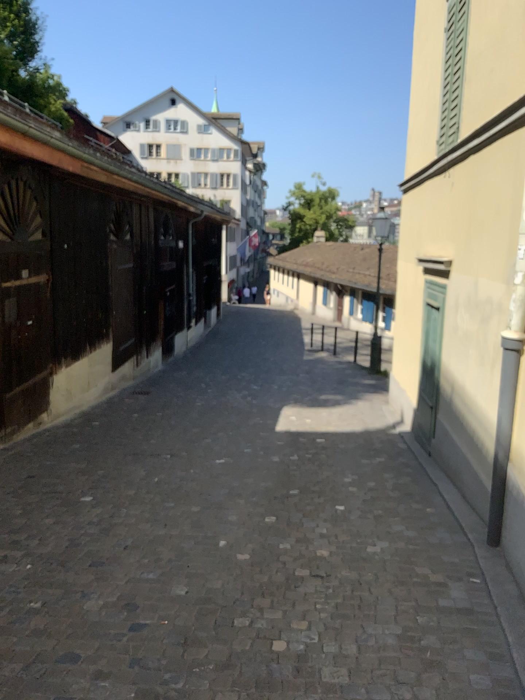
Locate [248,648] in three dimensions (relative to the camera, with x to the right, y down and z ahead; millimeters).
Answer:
(-67, 1367, 2684)

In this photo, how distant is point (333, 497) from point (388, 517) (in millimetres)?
594

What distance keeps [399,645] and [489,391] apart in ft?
6.61

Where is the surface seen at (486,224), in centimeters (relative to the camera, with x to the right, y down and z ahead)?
(169, -94, 447)

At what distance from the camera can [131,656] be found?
260 centimetres

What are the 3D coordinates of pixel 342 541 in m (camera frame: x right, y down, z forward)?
(0.53, 1.31, 3.98)

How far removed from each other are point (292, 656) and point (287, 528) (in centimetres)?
165

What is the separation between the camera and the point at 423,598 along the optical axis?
10.3 feet

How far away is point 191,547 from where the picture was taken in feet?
12.8

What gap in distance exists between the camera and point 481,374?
14.2 ft

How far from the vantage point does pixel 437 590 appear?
323 centimetres

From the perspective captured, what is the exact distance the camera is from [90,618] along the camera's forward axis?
2930mm

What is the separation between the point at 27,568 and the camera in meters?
3.54

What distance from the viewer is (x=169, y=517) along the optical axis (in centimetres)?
448

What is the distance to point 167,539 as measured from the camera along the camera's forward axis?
4.04m
